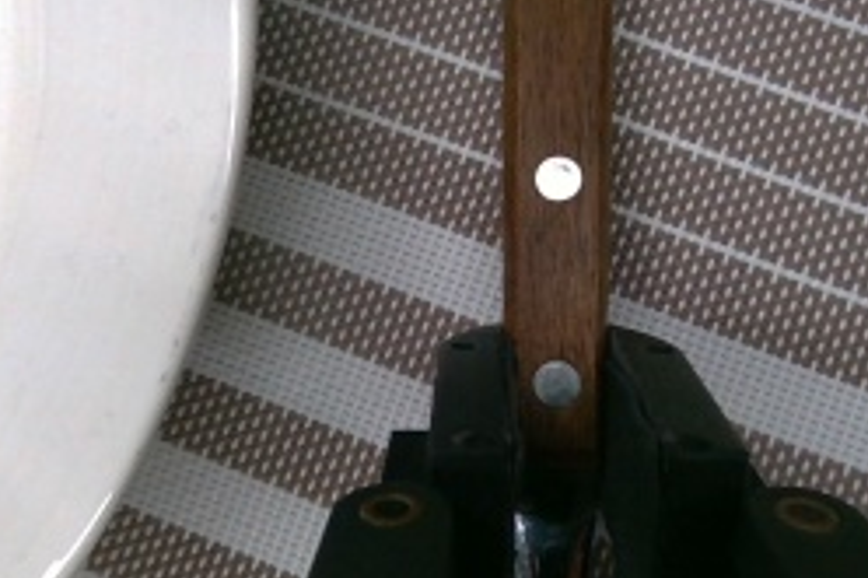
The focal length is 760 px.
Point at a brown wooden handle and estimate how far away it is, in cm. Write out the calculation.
Location: (579, 54)
Edges: (504, 208), (605, 210)
Apparent span = √((605 − 504)² + (210 − 208)²) = 101 px
Actual span ≈ 1.1 cm
Distance = focal length × actual span / apparent span = 760 × 1.1 / 101 = 8.3 cm
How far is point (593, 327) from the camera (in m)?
0.086
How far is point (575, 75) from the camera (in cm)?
8.4
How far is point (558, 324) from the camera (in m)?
0.087
